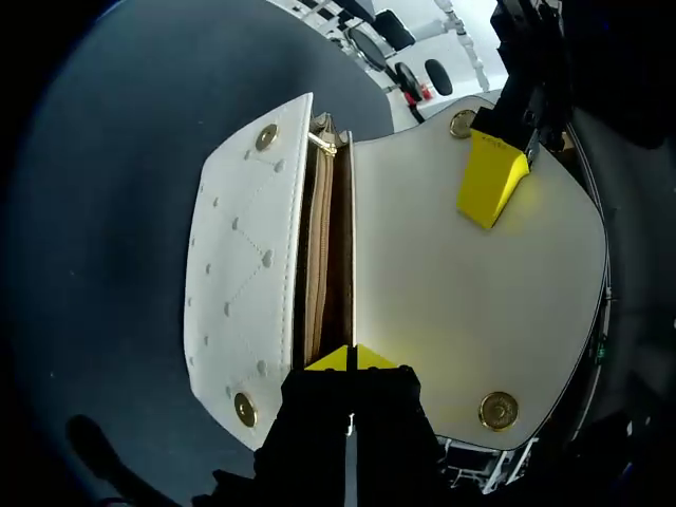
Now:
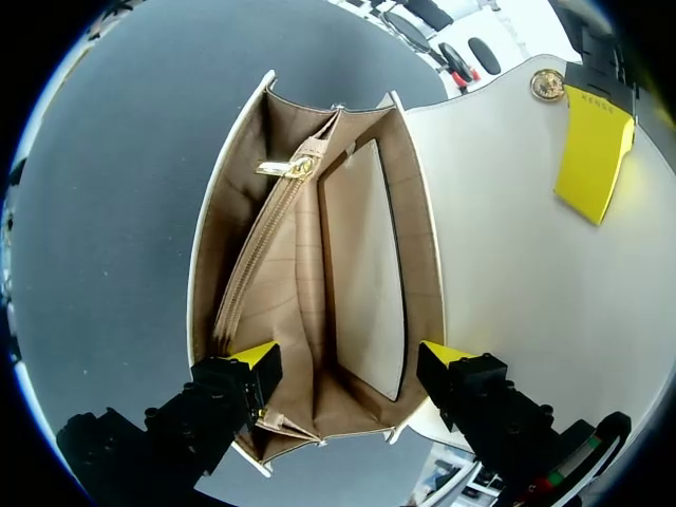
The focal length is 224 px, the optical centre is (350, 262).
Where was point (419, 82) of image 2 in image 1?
[365, 102]
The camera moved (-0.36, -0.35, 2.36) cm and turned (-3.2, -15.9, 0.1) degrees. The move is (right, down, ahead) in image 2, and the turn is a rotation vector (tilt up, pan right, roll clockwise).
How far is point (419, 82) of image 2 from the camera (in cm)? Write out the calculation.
In image 1: (365, 102)
Lens distortion: too large to triangulate
Depth ≈ 32.8 cm
